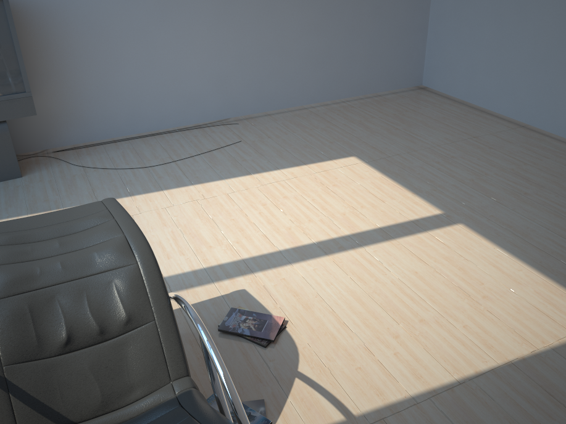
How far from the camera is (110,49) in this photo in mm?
5016

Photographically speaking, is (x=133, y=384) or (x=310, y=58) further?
(x=310, y=58)

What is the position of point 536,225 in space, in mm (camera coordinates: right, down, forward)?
(1757, 97, 3783)

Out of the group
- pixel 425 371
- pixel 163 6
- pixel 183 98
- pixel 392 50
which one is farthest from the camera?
pixel 392 50

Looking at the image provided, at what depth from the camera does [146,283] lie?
2.22 metres

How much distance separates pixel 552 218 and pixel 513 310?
120 centimetres

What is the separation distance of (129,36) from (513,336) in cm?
409

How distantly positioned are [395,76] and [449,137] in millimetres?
1565

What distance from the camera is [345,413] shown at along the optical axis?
2.39m

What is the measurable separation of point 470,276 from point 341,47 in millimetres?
3587

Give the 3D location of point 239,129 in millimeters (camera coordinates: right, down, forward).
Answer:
(-450, -853, 5637)

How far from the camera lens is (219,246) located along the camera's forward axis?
3634mm

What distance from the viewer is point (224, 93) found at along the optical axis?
5681mm

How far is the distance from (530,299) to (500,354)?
1.75 ft

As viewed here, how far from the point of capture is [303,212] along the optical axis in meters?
4.03

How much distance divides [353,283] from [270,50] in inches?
129

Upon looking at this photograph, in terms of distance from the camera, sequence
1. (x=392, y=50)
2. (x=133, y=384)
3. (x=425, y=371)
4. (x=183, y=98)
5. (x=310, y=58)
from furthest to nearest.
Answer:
1. (x=392, y=50)
2. (x=310, y=58)
3. (x=183, y=98)
4. (x=425, y=371)
5. (x=133, y=384)

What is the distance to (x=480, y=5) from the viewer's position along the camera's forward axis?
18.6ft

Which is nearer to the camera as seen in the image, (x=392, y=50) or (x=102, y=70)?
(x=102, y=70)

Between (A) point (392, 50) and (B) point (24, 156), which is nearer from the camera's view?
(B) point (24, 156)

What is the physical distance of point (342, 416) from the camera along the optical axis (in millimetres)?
2382

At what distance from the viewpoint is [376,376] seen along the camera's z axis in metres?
2.58

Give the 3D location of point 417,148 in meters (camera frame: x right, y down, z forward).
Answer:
(1.25, -0.59, 5.07)
